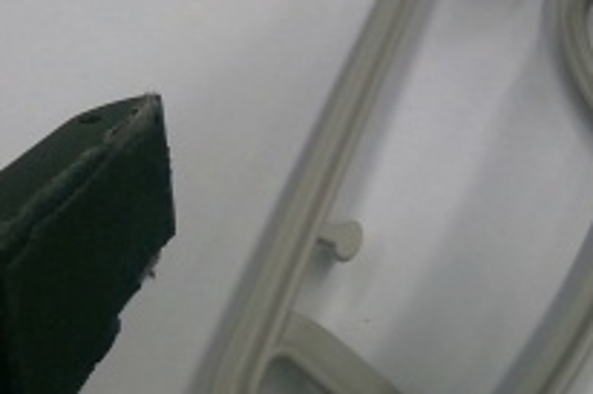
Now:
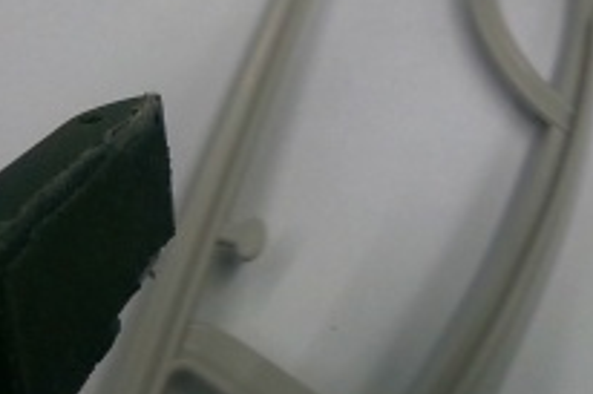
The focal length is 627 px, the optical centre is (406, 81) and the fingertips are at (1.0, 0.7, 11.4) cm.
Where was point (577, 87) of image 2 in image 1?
out of view
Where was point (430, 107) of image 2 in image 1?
[521, 133]
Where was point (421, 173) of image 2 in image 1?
[510, 192]
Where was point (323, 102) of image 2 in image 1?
[416, 117]
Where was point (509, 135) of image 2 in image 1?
out of view
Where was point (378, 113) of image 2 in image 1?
[469, 133]
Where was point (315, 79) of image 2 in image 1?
[408, 95]
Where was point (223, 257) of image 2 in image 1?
[322, 255]
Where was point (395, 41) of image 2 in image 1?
[487, 68]
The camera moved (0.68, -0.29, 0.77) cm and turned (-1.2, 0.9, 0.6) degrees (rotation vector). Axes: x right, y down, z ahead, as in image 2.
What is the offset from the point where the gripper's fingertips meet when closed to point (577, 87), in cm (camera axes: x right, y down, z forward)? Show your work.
Match in image 1: out of view, so can't triangulate
Depth: about 20.1 cm
Right of the camera = (x - centre x) * depth / focal length = (577 - 406) * 20.1 / 627 = 5.5 cm
Down from the camera = (y - centre y) * depth / focal length = (87 - 81) * 20.1 / 627 = 0.2 cm
Offset = (right, down, depth) - fingertips = (5.5, 0.2, 20.1) - (1.0, 0.7, 11.4) = (4.5, -0.5, 8.7) cm
Between the fingers? no
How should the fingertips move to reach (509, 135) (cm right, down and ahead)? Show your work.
Match in image 1: out of view, so can't triangulate
Depth: about 18.7 cm
Right of the camera = (x - centre x) * depth / focal length = (509 - 406) * 18.7 / 627 = 3.1 cm
Down from the camera = (y - centre y) * depth / focal length = (135 - 81) * 18.7 / 627 = 1.6 cm
Offset = (right, down, depth) - fingertips = (3.1, 1.6, 18.7) - (1.0, 0.7, 11.4) = (2.1, 0.9, 7.3) cm
Between the fingers? no
